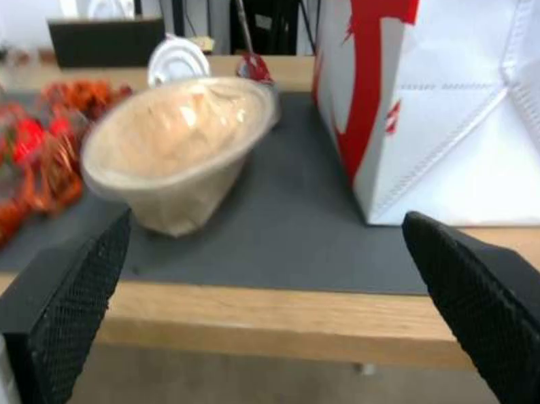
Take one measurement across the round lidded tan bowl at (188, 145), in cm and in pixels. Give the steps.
True size ~ 13.1 cm
Opposite edges: (124, 102), (236, 178)
Size in pixels = sqrt((236 - 124)**2 + (178 - 102)**2) = 135 px
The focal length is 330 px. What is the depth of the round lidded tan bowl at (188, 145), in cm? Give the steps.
Depth = focal length * true size / size in pixels = 330 * 13.1 / 135 = 32.0 cm
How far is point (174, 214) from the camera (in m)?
0.273
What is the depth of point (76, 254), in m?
0.088
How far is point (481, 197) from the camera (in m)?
0.279
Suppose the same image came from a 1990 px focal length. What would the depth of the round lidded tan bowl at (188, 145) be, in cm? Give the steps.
Depth = focal length * true size / size in pixels = 1990 * 13.1 / 135 = 193.1 cm
